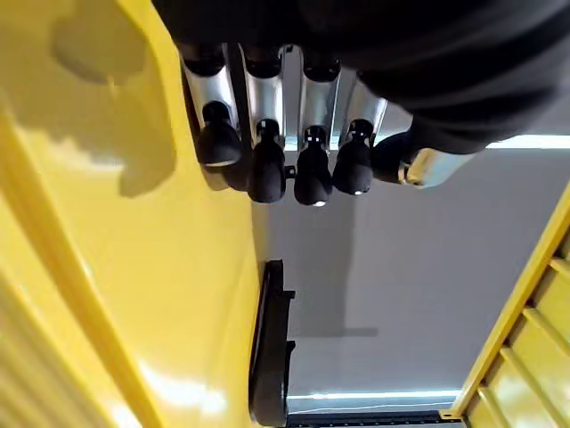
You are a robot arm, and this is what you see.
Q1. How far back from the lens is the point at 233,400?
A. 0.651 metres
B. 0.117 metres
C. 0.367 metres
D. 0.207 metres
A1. D

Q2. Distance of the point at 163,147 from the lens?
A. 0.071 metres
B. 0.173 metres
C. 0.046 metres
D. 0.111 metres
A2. D

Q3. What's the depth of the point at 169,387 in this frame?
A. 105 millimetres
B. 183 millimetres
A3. A

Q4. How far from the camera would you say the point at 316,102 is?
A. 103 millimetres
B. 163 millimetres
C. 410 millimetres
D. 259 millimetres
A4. A

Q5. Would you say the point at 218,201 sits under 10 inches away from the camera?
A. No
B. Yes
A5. B

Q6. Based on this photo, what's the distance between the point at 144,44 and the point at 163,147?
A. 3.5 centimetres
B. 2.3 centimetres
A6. A

